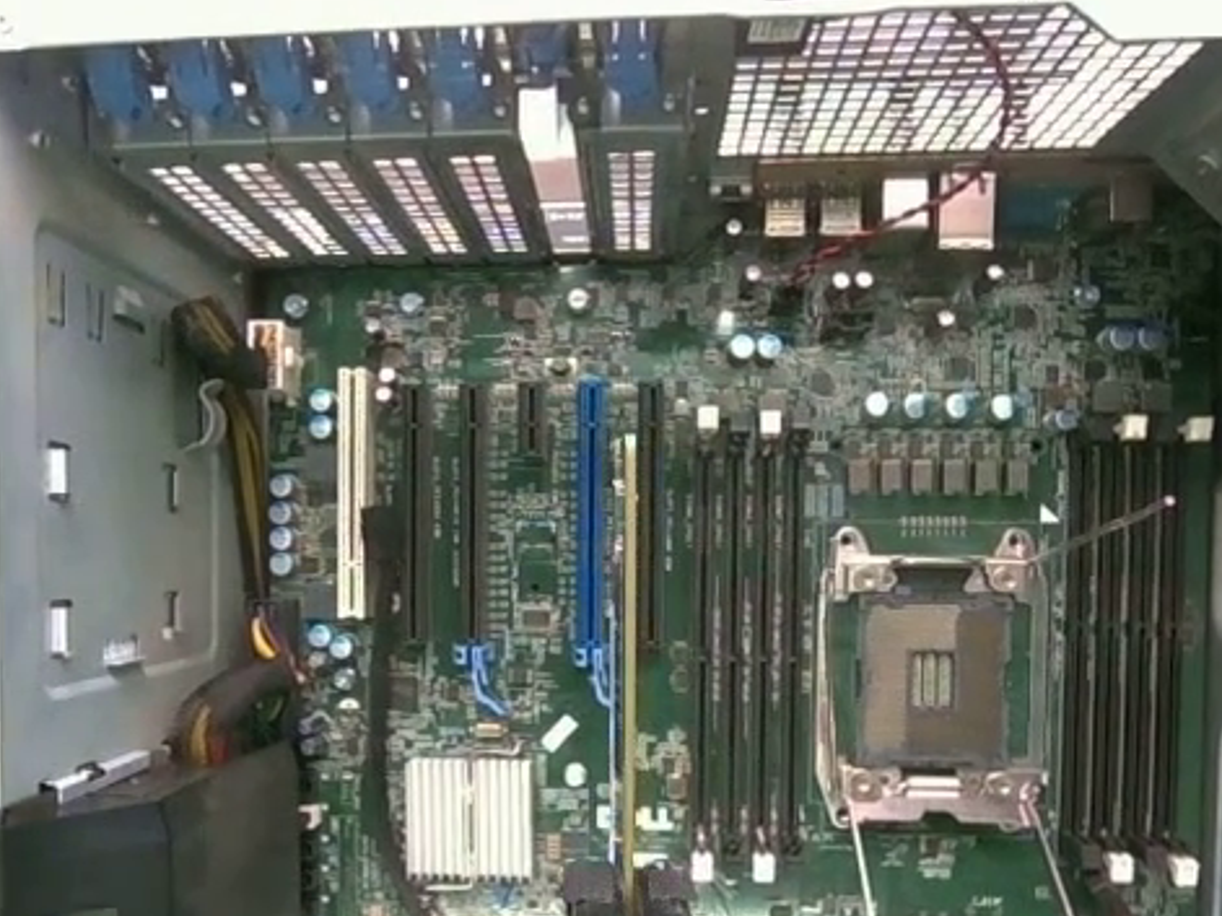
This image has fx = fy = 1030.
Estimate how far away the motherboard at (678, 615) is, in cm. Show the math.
Real span ≈ 31.0 cm
Opposite edges: (280, 611), (1196, 622)
Span in pixels = √((1196 − 280)² + (622 − 611)²) = 916 px
Depth = focal length × real span / span in pixels = 1030 × 31.0 / 916 = 34.9 cm
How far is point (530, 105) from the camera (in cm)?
24.6
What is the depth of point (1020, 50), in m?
0.24
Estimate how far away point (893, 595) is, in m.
0.35
